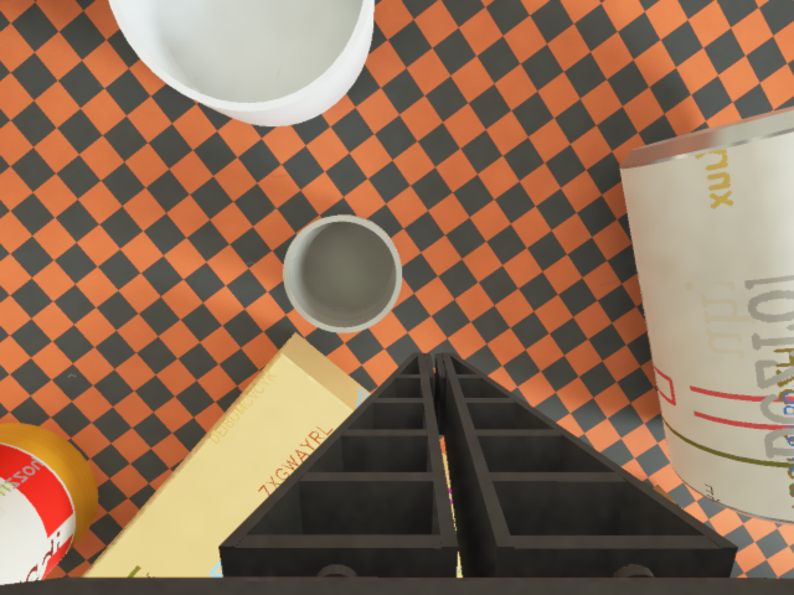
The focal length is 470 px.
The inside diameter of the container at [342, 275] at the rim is 35 millimeters.
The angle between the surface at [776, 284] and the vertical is 63°.
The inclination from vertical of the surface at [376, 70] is 90°.
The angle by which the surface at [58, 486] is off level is 89°.
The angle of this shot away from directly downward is 11°.
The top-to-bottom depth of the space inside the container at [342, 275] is 28 millimeters.
